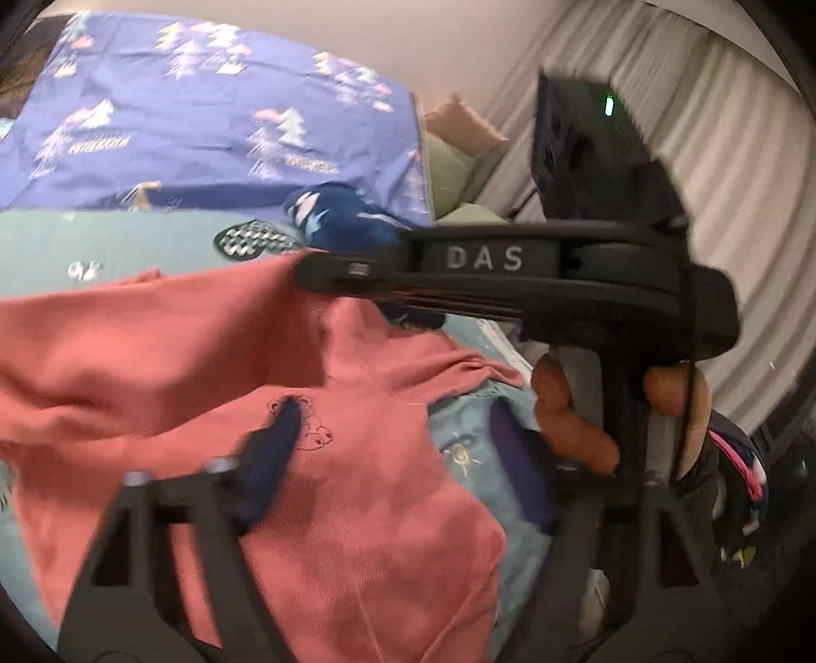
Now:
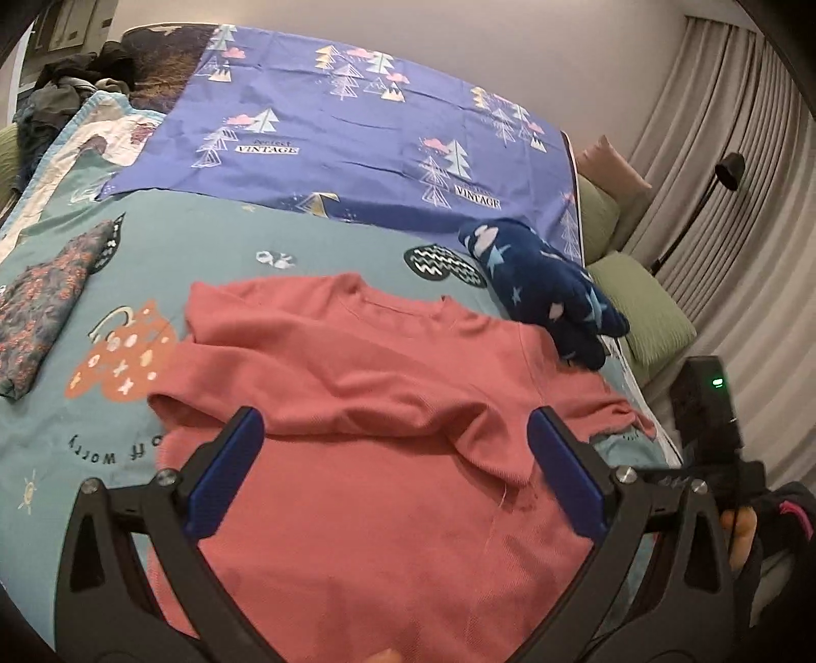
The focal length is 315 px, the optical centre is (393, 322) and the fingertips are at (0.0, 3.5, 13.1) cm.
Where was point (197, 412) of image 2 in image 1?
[35, 448]
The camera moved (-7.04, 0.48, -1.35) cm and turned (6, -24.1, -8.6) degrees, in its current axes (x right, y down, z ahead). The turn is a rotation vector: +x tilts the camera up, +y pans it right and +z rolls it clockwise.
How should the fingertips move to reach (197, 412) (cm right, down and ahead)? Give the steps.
Match in image 1: (35, 448)
Lens distortion: too large to triangulate
Depth ≈ 18.2 cm
Right of the camera ≈ -13.7 cm
Down from the camera ≈ 6.3 cm
Offset = (right, down, depth) - fingertips = (-13.7, 6.3, 18.2) - (0.0, 3.5, 13.1) = (-13.7, 2.8, 5.1) cm
Would closing now pinch that exact spot? no
